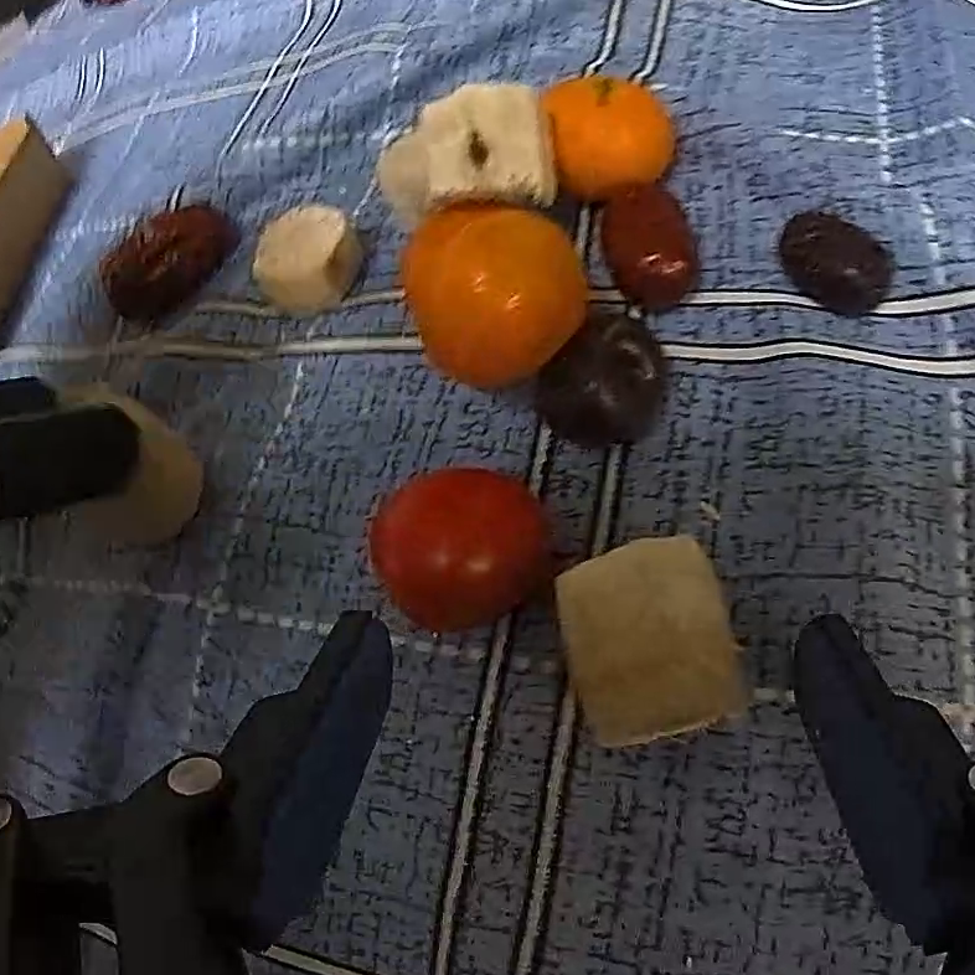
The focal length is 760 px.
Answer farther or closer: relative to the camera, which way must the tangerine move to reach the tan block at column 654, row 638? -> closer
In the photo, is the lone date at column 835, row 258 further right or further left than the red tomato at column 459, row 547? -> right
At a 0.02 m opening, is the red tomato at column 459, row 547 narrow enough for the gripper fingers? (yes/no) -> no
